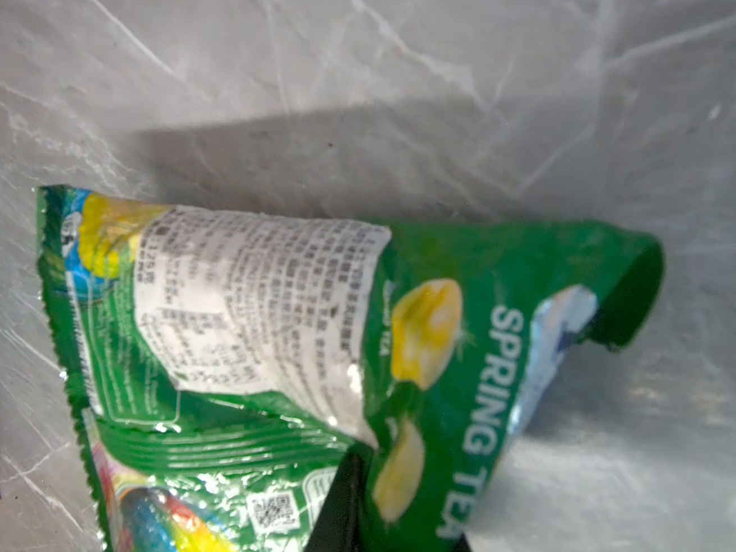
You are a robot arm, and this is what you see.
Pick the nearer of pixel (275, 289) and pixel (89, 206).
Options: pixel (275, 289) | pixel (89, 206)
pixel (275, 289)
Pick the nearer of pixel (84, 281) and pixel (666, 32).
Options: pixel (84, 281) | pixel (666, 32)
pixel (666, 32)
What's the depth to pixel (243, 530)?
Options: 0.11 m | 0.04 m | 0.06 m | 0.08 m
0.11 m
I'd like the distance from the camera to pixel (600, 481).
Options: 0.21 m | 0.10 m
0.10 m
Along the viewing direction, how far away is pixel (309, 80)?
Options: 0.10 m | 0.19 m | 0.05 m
0.10 m
